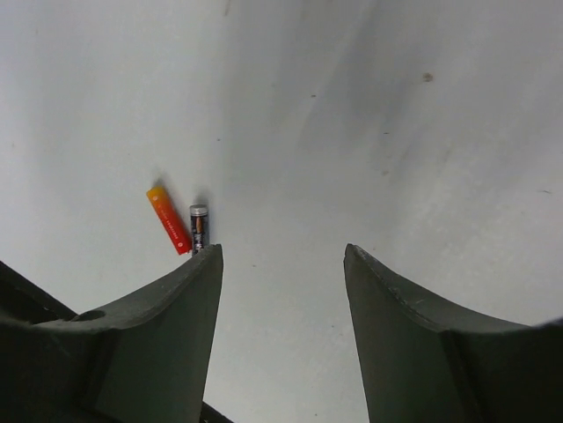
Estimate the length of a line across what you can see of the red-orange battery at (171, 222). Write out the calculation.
Physical size: about 4.3 cm
Opposite edges: (153, 188), (187, 252)
Size in the image = sqrt((187 - 153)^2 + (252 - 188)^2) = 72 px
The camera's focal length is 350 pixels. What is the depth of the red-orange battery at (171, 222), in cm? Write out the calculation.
Depth = focal length * physical size / size in the image = 350 * 4.3 / 72 = 20.9 cm
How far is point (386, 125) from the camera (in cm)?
16.8
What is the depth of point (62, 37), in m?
0.204
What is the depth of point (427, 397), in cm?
6.7
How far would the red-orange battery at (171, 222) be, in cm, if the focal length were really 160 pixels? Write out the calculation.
Depth = focal length * physical size / size in the image = 160 * 4.3 / 72 = 9.6 cm
